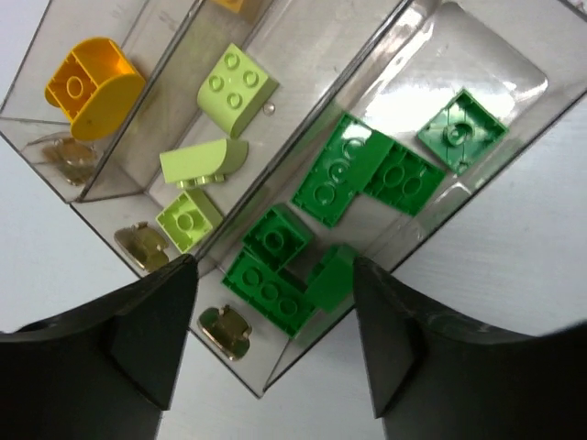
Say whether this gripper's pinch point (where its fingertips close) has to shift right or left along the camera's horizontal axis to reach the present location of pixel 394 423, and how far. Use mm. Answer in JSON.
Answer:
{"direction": "right", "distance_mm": 33}

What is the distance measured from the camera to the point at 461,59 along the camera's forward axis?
0.20 meters

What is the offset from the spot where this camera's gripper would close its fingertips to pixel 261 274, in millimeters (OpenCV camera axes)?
(-12, 18, 96)

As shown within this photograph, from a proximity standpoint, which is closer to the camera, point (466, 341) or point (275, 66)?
point (466, 341)

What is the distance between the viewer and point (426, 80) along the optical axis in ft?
0.67

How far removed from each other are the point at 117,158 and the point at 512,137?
0.21 m

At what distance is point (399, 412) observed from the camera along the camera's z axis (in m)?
0.09

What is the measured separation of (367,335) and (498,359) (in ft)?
0.25

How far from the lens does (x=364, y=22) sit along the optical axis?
208 mm

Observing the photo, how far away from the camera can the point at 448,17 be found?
0.20 m

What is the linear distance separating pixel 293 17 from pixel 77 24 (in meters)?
0.13

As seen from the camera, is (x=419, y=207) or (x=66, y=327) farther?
(x=419, y=207)

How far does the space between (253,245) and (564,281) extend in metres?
0.18

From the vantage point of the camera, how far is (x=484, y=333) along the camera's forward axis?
7.0 cm

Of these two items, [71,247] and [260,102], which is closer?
[260,102]

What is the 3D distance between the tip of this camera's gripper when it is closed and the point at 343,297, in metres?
0.07

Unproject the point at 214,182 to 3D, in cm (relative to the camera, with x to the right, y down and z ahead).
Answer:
(-5.1, -2.8, 25.3)

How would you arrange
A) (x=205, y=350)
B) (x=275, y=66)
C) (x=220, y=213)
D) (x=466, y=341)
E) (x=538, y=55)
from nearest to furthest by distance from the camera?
(x=466, y=341) < (x=538, y=55) < (x=275, y=66) < (x=220, y=213) < (x=205, y=350)

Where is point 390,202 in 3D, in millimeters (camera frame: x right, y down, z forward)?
(58, -12, 202)

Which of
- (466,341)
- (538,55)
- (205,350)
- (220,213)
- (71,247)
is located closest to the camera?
(466,341)

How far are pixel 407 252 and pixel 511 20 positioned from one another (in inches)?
5.32

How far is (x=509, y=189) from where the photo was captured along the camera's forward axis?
0.20 metres

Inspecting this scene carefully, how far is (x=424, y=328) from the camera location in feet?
0.24

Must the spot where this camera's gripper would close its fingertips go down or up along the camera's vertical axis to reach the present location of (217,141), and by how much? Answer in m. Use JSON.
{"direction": "up", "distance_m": 0.065}

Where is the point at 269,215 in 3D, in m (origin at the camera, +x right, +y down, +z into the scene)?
(-0.011, -0.005, 0.223)

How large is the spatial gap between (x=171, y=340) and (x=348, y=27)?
0.639 ft

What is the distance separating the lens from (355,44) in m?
0.21
